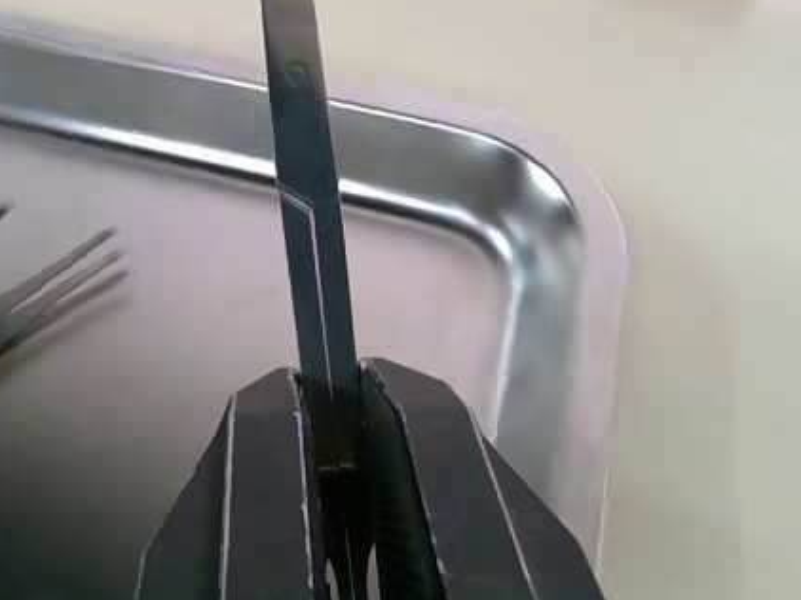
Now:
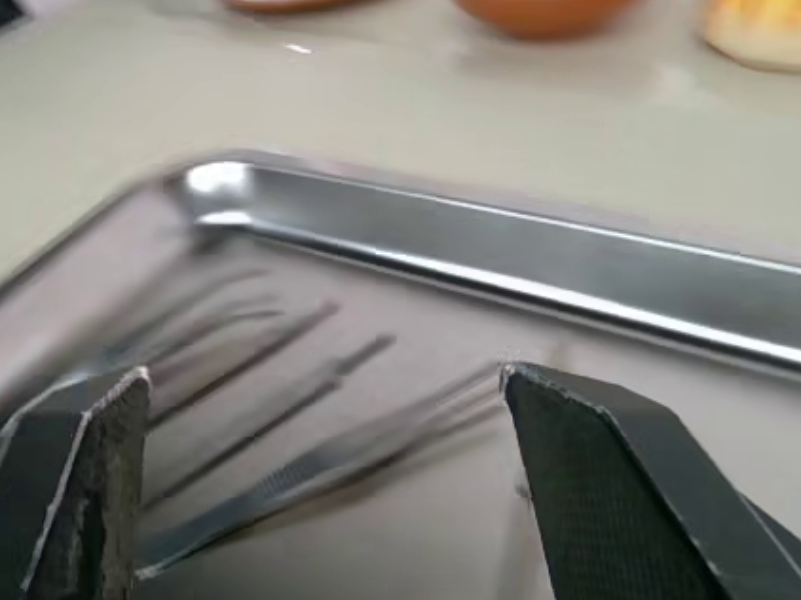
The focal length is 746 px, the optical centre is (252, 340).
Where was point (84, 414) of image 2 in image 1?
on the gripper
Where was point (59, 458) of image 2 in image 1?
on the gripper
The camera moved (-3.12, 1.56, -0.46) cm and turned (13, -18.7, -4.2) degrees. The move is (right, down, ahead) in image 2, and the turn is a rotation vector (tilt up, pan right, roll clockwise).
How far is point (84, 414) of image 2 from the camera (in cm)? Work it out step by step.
Same point in image 1: it moves with the camera, so can't triangulate
Depth by eye ≈ 7.5 cm
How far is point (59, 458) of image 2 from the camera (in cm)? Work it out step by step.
Same point in image 1: it moves with the camera, so can't triangulate
Depth by eye ≈ 7.0 cm
